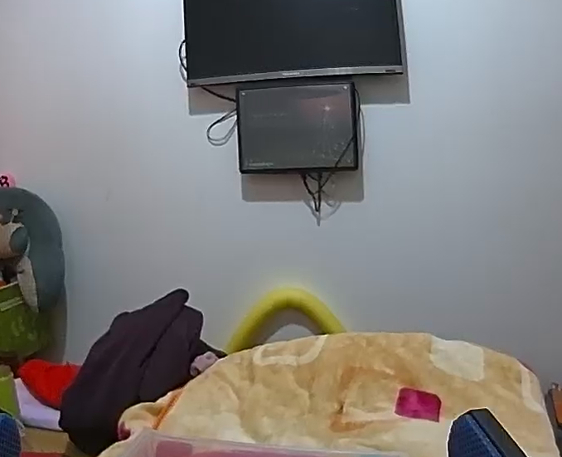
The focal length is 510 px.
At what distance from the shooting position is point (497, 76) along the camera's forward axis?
5.227ft

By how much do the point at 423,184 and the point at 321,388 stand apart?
0.953 m

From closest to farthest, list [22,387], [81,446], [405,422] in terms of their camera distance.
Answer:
[405,422], [81,446], [22,387]

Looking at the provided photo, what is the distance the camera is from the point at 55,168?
1921 mm

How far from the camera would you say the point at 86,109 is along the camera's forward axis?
1.873m

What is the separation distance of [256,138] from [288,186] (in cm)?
20.2

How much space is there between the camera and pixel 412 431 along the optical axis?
2.522 ft

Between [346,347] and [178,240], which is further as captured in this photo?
[178,240]

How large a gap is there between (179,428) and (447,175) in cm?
122.5

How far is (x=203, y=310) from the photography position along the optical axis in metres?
1.871

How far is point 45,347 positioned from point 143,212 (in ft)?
2.436

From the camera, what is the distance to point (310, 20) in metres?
1.616

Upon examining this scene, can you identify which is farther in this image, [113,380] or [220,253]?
[220,253]

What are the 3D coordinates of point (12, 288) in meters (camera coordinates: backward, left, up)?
(-1.718, 0.995, -0.210)

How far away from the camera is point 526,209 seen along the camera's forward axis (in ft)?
5.327

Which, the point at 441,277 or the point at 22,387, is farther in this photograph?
the point at 441,277

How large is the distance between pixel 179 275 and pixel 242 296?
250 millimetres

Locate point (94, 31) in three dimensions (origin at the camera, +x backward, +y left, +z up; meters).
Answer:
(-1.836, 0.715, 0.794)

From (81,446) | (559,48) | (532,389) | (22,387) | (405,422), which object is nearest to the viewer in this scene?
(405,422)

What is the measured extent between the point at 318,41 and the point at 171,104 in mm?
583

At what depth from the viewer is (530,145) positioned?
159.8cm

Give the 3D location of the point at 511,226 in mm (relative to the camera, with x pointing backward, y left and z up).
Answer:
(-1641, -795, 21)

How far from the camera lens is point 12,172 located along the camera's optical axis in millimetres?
1960
